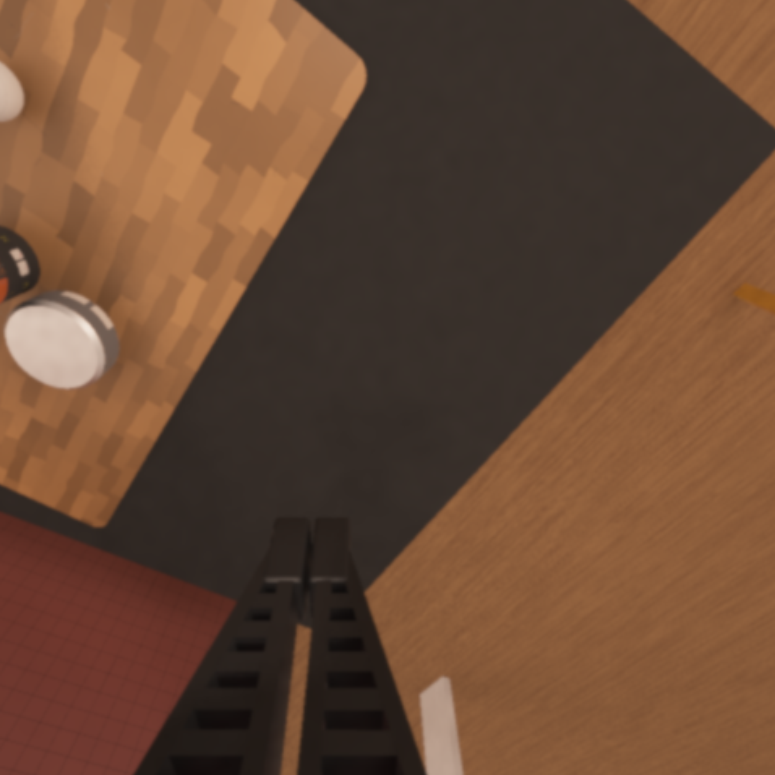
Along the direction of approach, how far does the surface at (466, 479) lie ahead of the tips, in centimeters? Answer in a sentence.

Projected onto the approach axis, the distance from the fingertips to the surface at (466, 479) comes to 30.8 centimeters.

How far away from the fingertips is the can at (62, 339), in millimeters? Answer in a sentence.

The can at (62, 339) is located 376 millimeters from the end effector's fingertips.

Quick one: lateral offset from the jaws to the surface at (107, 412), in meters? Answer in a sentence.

Seen from the wrist camera, the surface at (107, 412) is offset from the fingertips by 0.245 meters left.

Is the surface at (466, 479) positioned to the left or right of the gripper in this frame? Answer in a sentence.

Horizontally, the surface at (466, 479) is offset from the gripper to the right.

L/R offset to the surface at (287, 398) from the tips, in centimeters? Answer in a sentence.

To be in line with the surface at (287, 398), the fingertips should slide 5.8 centimeters left.

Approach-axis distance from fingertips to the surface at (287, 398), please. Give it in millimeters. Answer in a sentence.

Along the gripper's pointing direction, the surface at (287, 398) lies ahead of the fingertips by 314 millimeters.

